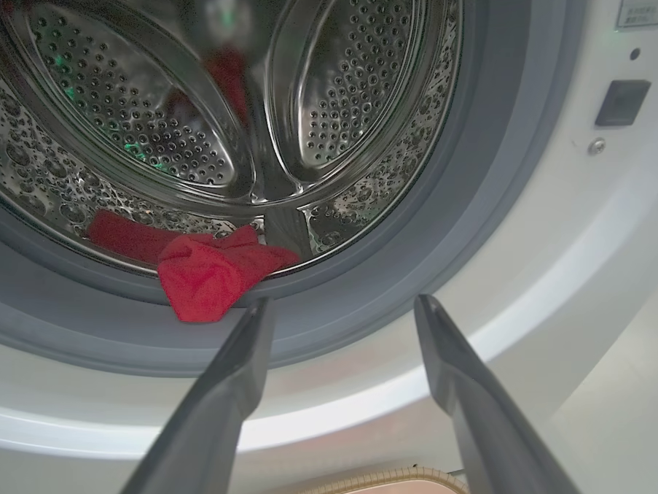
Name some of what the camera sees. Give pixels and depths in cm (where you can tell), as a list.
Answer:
- steel drum (162, 119)
- grey gasket (382, 279): 22.9 cm

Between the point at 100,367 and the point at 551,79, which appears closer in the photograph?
the point at 551,79

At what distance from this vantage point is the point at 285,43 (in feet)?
1.360

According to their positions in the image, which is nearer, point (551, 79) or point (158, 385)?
point (551, 79)

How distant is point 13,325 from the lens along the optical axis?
0.185 metres

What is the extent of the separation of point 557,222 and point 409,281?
0.311 feet

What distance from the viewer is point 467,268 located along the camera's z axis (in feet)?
0.745

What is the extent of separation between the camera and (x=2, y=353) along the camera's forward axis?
0.646 feet

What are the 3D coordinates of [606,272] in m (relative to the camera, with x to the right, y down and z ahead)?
(0.178, 0.016, 0.218)

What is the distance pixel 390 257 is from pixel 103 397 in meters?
0.221

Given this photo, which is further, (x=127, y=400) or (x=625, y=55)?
(x=127, y=400)

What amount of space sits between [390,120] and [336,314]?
1.065 feet

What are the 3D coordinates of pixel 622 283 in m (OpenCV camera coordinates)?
(0.199, 0.024, 0.229)

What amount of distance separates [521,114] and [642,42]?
0.055 metres

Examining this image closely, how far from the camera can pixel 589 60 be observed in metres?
0.151

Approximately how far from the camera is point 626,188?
0.624 feet

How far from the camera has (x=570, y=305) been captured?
234 millimetres

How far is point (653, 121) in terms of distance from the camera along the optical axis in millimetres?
168
